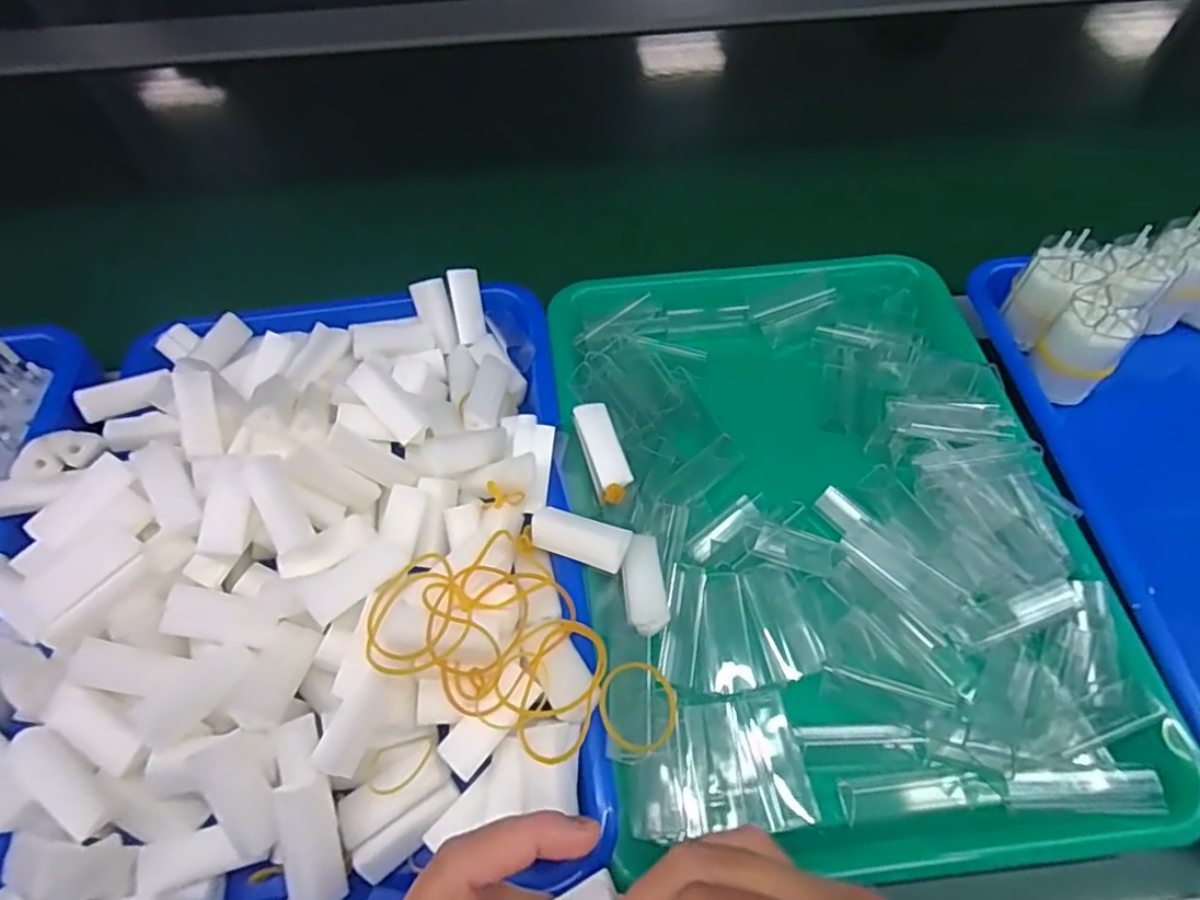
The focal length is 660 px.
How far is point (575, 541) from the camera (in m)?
0.30
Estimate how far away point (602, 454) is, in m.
0.34
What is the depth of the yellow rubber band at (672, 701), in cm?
27.4
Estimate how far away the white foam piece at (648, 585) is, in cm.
30.6
